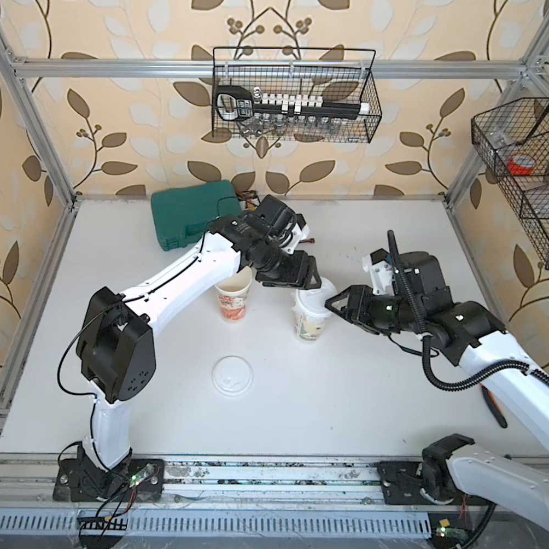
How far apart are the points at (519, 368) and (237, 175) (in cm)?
87.8
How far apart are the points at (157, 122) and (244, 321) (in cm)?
56.9
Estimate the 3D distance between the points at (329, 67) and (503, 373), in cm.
71.4
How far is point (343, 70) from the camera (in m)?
0.926
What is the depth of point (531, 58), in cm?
90.5
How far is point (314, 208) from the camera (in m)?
1.229
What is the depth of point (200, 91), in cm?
99.0
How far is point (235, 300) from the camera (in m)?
0.865
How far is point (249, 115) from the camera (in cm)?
89.6
